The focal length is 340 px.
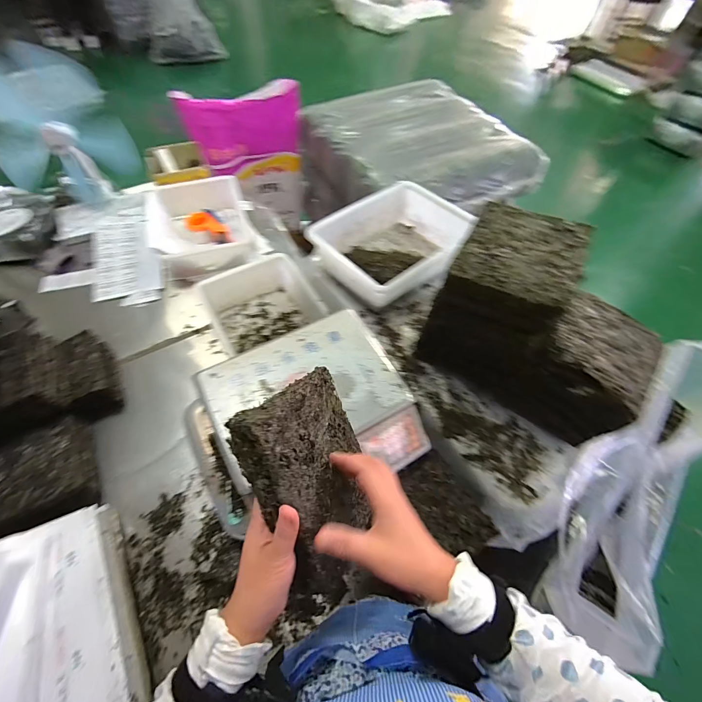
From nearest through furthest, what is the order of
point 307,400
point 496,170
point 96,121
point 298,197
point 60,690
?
point 307,400
point 60,690
point 96,121
point 496,170
point 298,197

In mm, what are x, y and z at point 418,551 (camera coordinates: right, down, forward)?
(64, 192, 317)

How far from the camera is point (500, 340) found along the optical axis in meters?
0.624

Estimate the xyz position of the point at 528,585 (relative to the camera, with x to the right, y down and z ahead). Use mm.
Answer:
(375, 502, 719)

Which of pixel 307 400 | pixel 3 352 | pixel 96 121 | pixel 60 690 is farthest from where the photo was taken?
pixel 96 121

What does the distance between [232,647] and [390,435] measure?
1.243 feet

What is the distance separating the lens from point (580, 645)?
12.27 inches

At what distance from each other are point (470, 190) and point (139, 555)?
1469mm

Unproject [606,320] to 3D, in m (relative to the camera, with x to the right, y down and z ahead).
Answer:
(0.444, -0.050, 0.624)

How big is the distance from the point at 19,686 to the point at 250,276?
3.008ft

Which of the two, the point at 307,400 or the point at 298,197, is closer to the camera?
the point at 307,400

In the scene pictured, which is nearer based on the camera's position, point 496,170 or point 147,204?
point 147,204

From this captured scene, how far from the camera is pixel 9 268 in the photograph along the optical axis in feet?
3.270

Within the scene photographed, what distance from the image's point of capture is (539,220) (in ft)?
2.015

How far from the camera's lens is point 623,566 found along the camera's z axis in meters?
0.633

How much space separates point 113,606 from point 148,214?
974mm

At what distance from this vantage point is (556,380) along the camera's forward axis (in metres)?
0.592

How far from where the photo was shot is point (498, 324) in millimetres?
594

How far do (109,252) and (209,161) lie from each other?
618 mm

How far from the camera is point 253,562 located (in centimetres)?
30.8

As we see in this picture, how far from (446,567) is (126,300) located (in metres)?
1.063

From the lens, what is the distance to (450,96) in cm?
152.2
